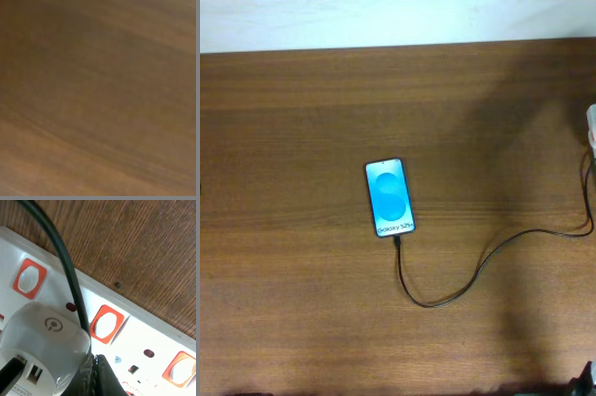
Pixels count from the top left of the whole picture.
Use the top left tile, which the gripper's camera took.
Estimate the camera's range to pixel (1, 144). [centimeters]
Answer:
about 58.3 centimeters
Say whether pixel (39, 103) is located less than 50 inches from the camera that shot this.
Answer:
yes
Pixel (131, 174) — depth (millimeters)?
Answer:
about 554 millimeters
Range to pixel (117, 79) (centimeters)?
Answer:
about 62.5 centimeters
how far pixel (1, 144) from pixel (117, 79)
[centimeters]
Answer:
about 24.5 centimeters
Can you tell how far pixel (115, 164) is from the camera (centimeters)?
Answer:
about 56.1 centimeters
